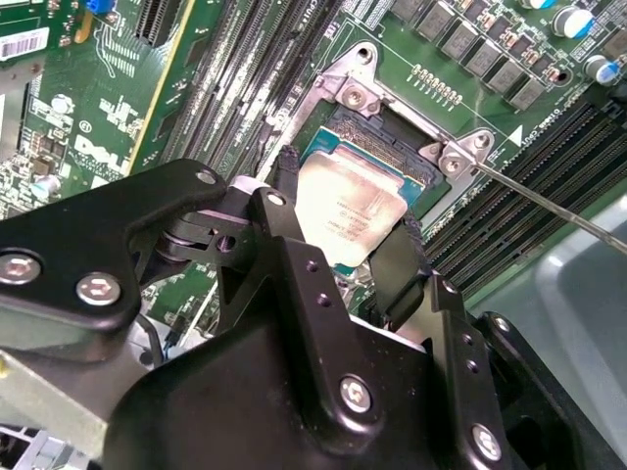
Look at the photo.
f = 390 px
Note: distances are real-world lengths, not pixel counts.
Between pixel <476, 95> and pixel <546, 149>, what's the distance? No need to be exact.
About 3 centimeters

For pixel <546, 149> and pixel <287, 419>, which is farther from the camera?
Pixel <546, 149>

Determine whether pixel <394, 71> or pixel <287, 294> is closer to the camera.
Pixel <287, 294>

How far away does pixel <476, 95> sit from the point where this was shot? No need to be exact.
About 14 centimeters

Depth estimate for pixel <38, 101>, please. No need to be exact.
About 16 centimeters

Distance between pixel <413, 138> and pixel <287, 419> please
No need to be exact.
About 12 centimeters

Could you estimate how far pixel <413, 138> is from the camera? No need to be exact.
About 15 centimeters

